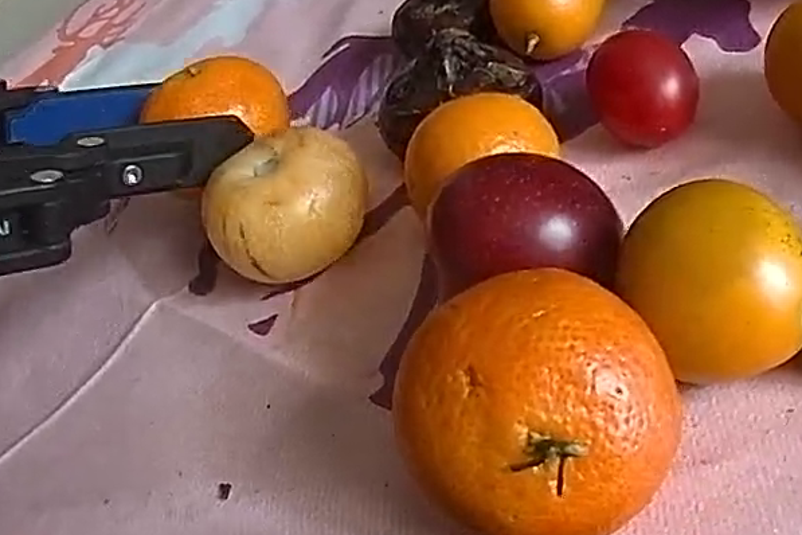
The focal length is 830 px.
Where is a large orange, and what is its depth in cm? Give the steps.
Location: (532, 394)
Opposite edges: (436, 308), (639, 511)
Span in pixels = sqrt((639 - 436)^2 + (511 - 308)^2) = 287 px
Actual span: about 4.2 cm
Depth = focal length * actual span / span in pixels = 830 * 4.2 / 287 = 12.1 cm
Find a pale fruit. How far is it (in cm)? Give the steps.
Location: (286, 199)
Opposite edges: (217, 254), (357, 157)
Span in pixels = sqrt((357 - 217)^2 + (254 - 157)^2) = 170 px
Actual span: about 4.1 cm
Depth = focal length * actual span / span in pixels = 830 * 4.1 / 170 = 20.0 cm
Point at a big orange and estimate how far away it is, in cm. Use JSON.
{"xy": [234, 85], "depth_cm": 22.1}
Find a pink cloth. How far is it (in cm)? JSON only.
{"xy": [129, 467], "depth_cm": 18.0}
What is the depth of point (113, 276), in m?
0.242
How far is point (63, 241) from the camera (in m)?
0.155
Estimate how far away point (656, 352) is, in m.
0.123
